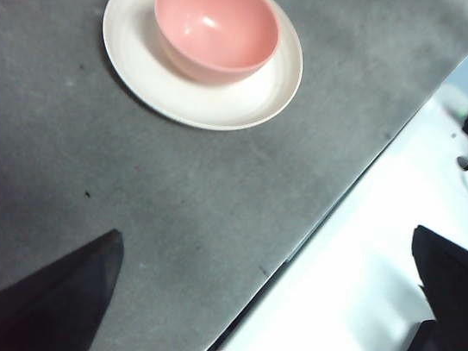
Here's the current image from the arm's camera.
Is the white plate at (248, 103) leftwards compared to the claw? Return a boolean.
true

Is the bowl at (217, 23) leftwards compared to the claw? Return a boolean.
true

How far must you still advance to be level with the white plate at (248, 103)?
29.2 cm

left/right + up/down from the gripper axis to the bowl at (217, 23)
5.8 cm left; 4.5 cm up

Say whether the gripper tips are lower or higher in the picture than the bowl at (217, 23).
lower

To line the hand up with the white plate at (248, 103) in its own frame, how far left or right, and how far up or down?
2.3 cm left; 3.1 cm down

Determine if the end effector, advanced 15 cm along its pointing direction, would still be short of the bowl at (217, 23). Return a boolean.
true

